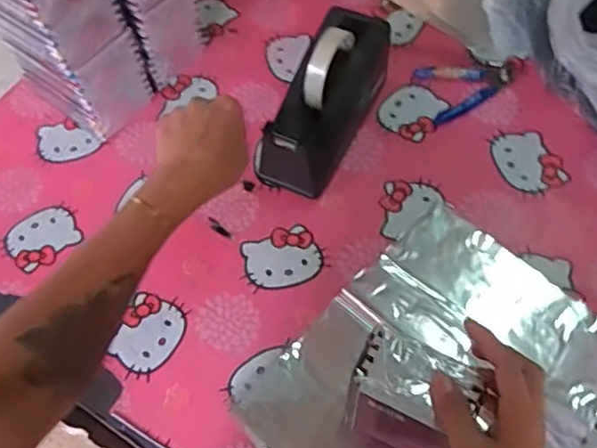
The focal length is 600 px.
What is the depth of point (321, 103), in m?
0.629
